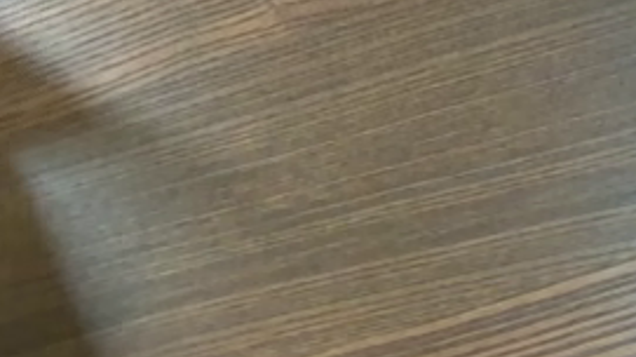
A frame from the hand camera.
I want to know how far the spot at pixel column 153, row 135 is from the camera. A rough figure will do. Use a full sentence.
The camera sees the spot at pixel column 153, row 135 at a depth of 29 centimeters.
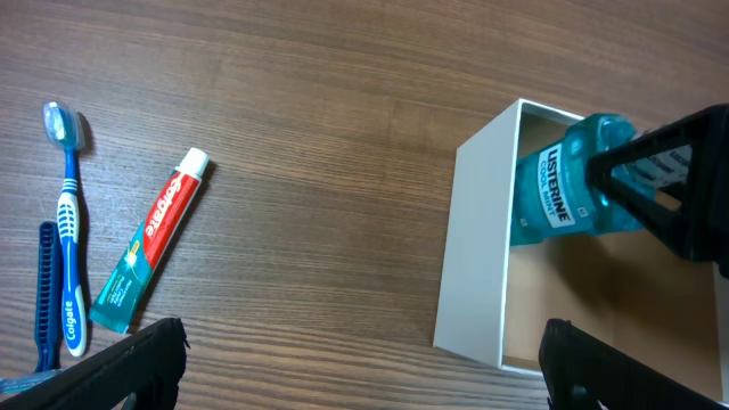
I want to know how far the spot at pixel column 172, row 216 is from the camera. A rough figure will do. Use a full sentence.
The camera sees the spot at pixel column 172, row 216 at a depth of 28 centimeters.
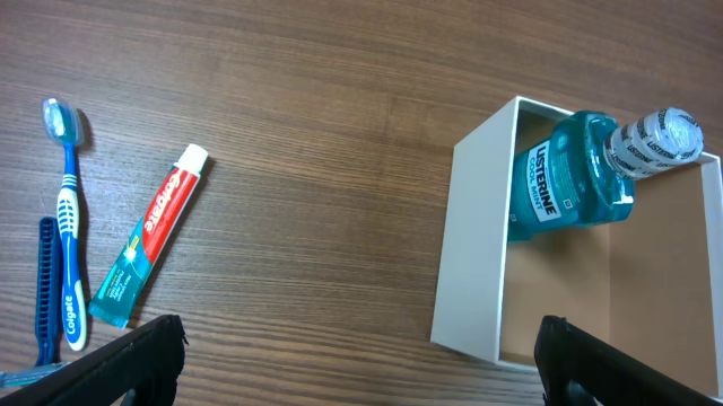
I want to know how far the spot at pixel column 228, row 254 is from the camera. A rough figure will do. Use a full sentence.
The camera sees the spot at pixel column 228, row 254 at a depth of 30 centimeters.
